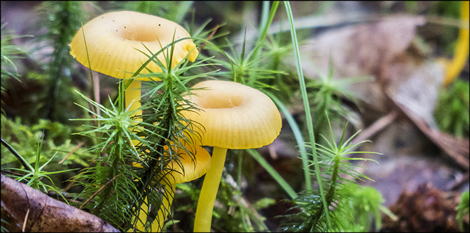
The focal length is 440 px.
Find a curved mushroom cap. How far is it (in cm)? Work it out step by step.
Position in the image: (127, 41)
Edges: (70, 45), (191, 40)
Size in pixels = √((191 - 70)² + (45 - 40)²) = 121 px
Real size ≈ 2.8 cm
Depth = focal length × real size / size in pixels = 440 × 2.8 / 121 = 10.2 cm
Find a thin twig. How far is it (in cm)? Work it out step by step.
Position in the image: (98, 191)
Edges: (78, 209), (120, 174)
Size in pixels = √((120 - 78)² + (209 - 174)²) = 55 px
Real size ≈ 1.1 cm
Depth = focal length × real size / size in pixels = 440 × 1.1 / 55 = 8.8 cm
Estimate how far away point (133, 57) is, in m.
0.10
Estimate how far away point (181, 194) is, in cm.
13.4
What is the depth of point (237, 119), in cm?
9.7
